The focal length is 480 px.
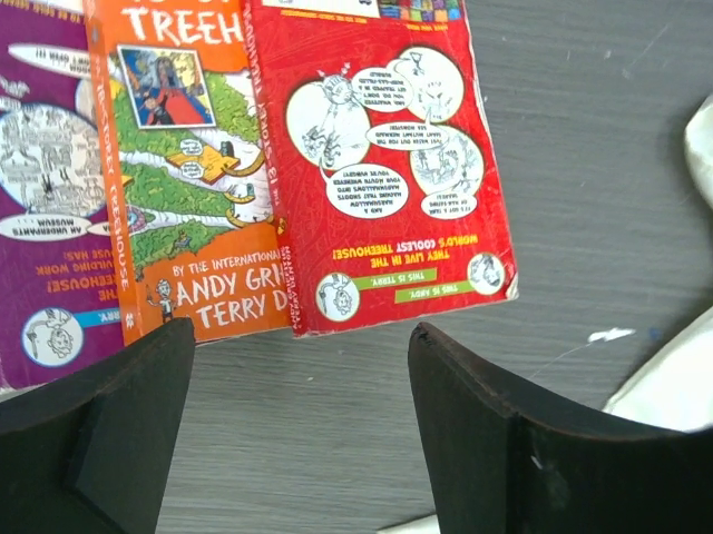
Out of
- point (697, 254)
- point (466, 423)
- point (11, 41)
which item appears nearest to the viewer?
point (466, 423)

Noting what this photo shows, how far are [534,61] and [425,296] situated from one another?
0.18 metres

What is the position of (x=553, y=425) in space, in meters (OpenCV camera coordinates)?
(0.029, 0.023, 0.073)

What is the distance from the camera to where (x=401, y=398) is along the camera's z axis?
292 millimetres

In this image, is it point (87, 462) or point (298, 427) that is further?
point (298, 427)

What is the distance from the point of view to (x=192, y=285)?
20.1cm

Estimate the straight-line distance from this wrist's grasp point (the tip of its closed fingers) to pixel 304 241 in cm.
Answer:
8.3

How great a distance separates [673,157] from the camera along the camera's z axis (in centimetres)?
33.0

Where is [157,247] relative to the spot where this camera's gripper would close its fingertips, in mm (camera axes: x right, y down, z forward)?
(-65, -28, 46)

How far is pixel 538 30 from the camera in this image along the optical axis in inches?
12.66

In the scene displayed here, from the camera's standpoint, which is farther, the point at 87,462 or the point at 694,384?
the point at 694,384

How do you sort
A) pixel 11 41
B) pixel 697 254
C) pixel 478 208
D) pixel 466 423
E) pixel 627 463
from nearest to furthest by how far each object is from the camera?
pixel 627 463
pixel 466 423
pixel 11 41
pixel 478 208
pixel 697 254

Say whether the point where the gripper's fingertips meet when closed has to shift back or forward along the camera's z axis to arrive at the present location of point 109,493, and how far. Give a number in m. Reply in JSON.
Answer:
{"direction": "back", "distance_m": 0.063}

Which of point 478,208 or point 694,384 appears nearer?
point 478,208

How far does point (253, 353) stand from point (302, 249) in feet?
0.29

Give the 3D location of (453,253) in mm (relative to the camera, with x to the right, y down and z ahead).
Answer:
(52, -7, 266)

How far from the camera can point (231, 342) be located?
0.911 feet

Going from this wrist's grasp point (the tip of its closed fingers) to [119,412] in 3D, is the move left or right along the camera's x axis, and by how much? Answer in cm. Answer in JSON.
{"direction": "left", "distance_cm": 2.8}

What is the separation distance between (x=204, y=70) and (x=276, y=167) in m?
0.06

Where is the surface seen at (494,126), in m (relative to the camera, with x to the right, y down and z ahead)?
(0.085, -0.088, 0.313)

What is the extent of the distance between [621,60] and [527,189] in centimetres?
10.8

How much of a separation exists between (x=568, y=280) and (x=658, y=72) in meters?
0.15

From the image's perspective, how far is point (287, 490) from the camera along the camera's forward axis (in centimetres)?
27.8

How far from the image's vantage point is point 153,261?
0.19 metres

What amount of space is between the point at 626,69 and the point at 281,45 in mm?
231

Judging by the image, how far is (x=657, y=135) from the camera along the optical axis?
32.9cm

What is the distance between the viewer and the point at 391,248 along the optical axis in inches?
9.77
